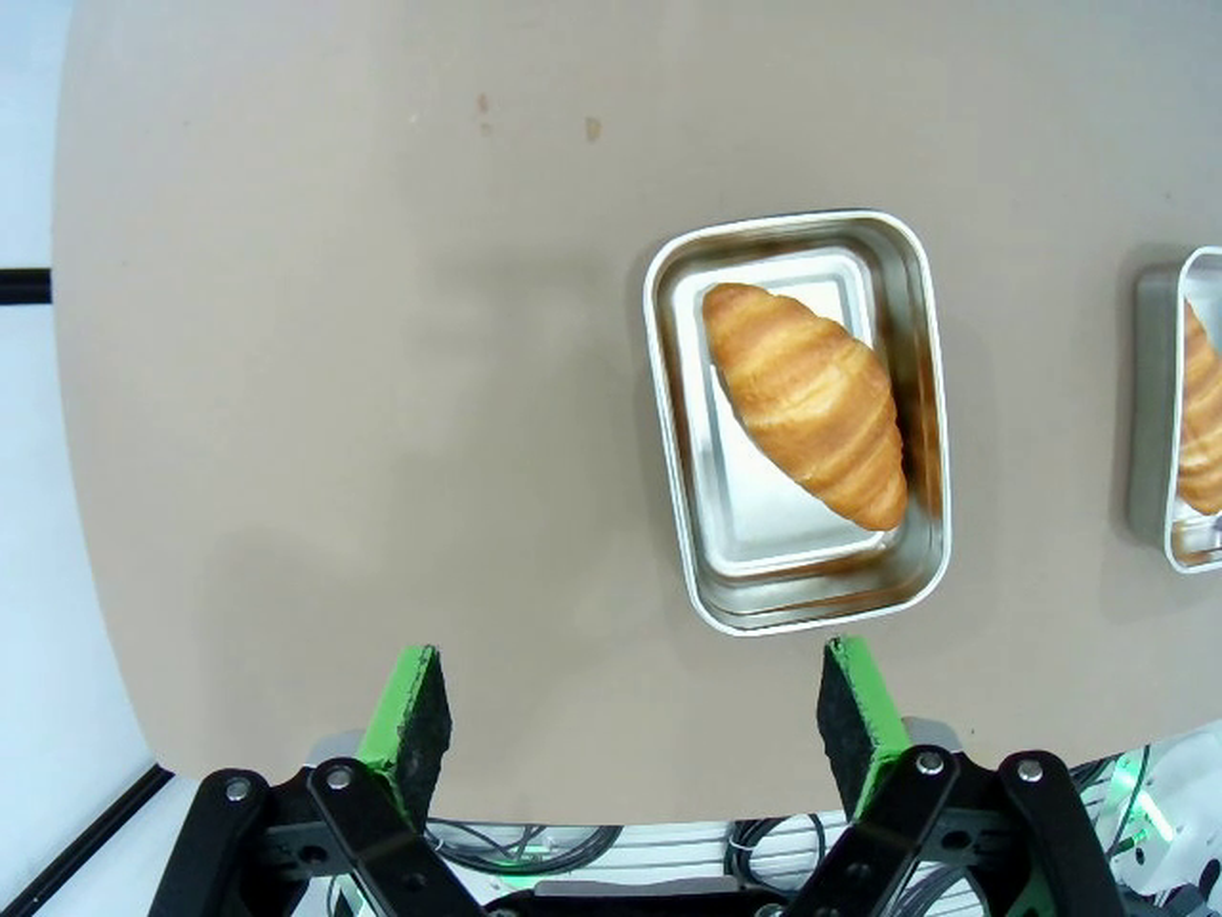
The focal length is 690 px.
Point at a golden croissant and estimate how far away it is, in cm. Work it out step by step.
Position in the image: (808, 390)
Endpoints: (766, 455), (856, 339)
Size in the image = sqrt((856 - 766)^2 + (455 - 339)^2) = 147 px
Actual size: about 6.8 cm
Distance = focal length * actual size / size in the image = 690 * 6.8 / 147 = 31.9 cm
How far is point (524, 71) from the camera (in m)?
0.313
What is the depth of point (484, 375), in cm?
34.9
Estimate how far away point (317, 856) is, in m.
0.090
